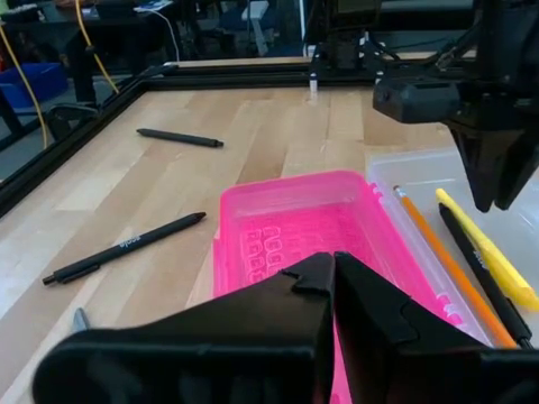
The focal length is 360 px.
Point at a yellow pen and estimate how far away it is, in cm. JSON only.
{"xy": [513, 285], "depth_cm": 25.1}
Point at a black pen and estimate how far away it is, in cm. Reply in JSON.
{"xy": [89, 264], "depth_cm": 30.8}
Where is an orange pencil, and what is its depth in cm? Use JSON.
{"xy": [486, 314], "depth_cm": 24.1}
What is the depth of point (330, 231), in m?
0.323
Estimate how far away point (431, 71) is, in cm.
58.0
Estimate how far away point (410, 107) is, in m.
0.213
